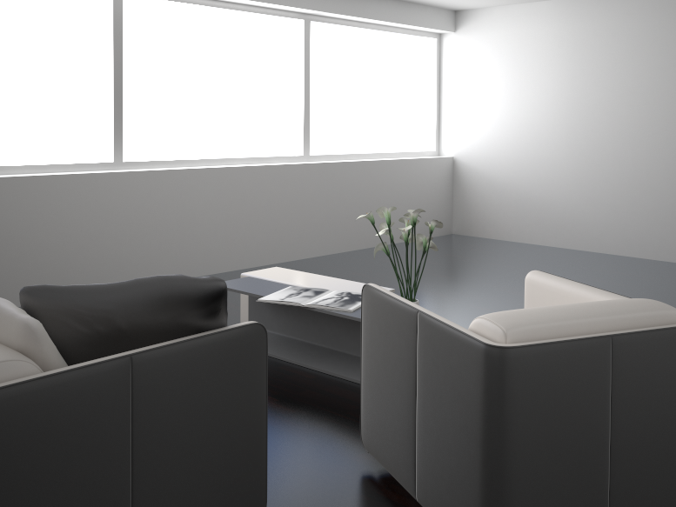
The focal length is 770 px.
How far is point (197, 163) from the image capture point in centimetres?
634

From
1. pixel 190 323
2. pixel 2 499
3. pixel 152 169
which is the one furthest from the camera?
pixel 152 169

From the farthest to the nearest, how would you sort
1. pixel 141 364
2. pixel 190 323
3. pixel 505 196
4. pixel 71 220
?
pixel 505 196 → pixel 71 220 → pixel 190 323 → pixel 141 364

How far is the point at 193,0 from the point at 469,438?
16.1ft

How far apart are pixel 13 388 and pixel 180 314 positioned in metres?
0.49

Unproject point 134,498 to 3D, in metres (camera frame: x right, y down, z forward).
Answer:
(-0.51, 0.61, 2.05)

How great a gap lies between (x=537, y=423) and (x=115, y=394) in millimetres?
1091

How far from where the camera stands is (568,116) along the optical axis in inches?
294

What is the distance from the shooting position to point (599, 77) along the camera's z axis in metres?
7.17

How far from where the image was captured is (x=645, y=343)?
86.9 inches

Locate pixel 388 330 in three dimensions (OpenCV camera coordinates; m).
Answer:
(0.17, 0.26, 2.65)

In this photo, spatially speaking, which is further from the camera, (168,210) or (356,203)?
(356,203)

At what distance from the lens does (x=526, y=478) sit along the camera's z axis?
2119 mm

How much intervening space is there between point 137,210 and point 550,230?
4175 mm

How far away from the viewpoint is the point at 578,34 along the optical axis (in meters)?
7.25

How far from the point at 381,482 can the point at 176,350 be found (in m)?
1.05

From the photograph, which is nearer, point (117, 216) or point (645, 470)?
point (645, 470)

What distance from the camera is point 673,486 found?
7.61 feet

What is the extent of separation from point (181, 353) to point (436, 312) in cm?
320

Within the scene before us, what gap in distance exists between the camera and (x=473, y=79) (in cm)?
818

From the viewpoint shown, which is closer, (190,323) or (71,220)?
(190,323)

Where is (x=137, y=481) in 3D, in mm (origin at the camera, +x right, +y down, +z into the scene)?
(-506, 568, 2053)

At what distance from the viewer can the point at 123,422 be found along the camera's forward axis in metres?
2.00
